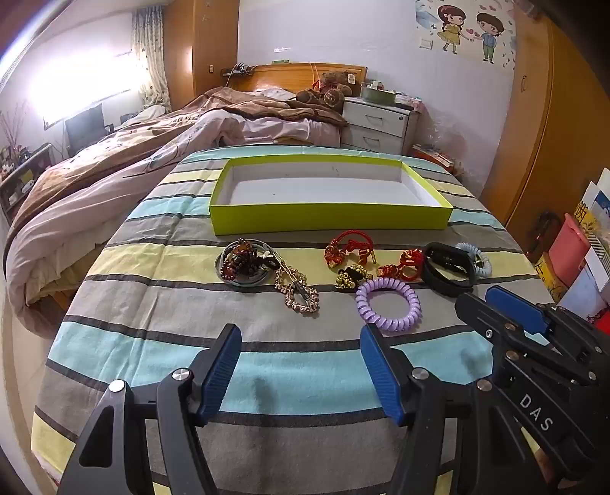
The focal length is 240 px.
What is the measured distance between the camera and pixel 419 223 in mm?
246

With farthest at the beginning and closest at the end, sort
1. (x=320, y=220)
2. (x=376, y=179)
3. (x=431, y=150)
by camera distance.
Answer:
(x=431, y=150)
(x=376, y=179)
(x=320, y=220)

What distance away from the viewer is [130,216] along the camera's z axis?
25.0cm

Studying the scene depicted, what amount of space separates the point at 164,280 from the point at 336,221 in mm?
174

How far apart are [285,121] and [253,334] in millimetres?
1108

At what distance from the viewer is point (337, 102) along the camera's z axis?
3.644 feet

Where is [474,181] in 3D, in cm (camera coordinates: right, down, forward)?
(124.0, -61.4, 127.3)

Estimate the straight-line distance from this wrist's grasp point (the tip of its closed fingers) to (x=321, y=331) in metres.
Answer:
0.033

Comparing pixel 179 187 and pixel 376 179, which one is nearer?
pixel 179 187

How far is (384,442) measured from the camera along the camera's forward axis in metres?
0.102

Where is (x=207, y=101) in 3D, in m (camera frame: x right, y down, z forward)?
(-0.828, -1.441, 1.545)

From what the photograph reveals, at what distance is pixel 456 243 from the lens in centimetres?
24.1

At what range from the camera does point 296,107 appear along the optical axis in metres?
1.196

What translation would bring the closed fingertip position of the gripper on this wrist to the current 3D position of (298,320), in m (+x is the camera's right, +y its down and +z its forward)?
(-0.003, 0.004, 0.034)

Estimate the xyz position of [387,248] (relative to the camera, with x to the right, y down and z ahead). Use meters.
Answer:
(0.086, -0.018, 0.226)

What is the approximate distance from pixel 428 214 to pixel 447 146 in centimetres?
154.7

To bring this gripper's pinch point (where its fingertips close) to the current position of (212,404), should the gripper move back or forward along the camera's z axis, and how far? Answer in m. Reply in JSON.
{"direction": "back", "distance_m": 0.060}

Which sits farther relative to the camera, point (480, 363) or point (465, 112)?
point (465, 112)

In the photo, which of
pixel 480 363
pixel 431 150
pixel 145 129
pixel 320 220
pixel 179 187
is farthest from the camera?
pixel 431 150

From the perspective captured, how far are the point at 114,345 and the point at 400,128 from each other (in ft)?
4.580

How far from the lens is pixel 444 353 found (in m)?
0.144

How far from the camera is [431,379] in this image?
2.73 inches

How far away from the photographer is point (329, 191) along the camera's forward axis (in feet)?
0.985

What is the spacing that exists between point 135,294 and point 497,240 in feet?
1.454

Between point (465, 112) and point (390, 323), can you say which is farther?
point (465, 112)

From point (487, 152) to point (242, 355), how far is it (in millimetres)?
1832

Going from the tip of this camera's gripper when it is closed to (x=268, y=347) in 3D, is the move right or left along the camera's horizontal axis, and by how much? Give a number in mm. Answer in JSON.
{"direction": "left", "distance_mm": 22}
